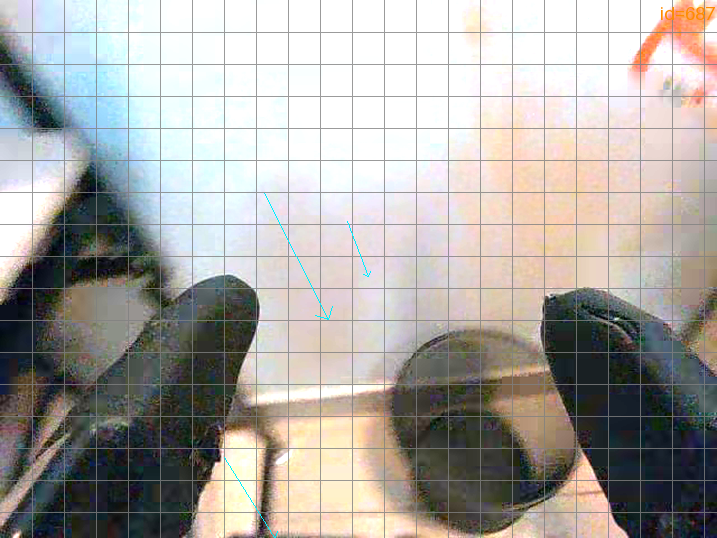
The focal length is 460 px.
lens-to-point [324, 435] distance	916 millimeters
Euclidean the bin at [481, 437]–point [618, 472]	852 millimeters
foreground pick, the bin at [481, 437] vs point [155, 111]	Point [155, 111]
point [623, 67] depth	414 millimeters
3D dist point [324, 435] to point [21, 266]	715 millimeters
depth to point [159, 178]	495 millimeters
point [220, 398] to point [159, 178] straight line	473 millimeters
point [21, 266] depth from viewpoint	302 millimeters
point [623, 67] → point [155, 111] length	438 millimeters
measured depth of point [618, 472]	73 millimeters
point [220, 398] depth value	81 millimeters
